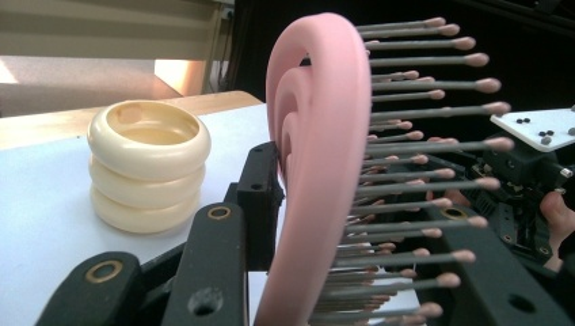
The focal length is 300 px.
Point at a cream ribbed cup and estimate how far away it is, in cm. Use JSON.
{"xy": [162, 198], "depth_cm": 26.0}
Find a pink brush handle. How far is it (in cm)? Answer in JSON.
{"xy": [328, 155], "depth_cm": 4.7}
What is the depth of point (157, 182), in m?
0.25
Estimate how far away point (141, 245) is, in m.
0.27
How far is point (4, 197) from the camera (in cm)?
26.9
